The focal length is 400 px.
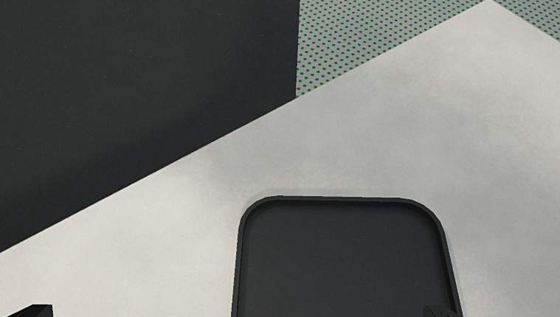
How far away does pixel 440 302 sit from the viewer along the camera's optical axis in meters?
0.241

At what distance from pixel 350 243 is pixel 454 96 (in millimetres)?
166

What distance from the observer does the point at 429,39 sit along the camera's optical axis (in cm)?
37.9

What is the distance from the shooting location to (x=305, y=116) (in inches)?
12.87

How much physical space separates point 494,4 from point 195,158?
337mm

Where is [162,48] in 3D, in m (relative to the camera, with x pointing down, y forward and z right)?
(-0.173, 0.631, -0.185)

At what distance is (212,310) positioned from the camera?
24.2 centimetres

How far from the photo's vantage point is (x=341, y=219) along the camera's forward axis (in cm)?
27.2

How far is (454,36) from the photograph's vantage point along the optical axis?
0.381m

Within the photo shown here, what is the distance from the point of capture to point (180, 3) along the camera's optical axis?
0.594m

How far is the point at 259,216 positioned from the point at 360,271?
0.075 m

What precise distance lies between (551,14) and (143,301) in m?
2.220

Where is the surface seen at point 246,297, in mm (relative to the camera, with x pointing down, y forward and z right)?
(85, 243, -21)

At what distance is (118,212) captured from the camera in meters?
0.278

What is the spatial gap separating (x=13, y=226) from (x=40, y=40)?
37.7cm

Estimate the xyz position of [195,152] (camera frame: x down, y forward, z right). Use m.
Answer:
(-0.004, 0.307, -0.065)

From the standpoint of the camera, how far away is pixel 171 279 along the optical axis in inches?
9.92
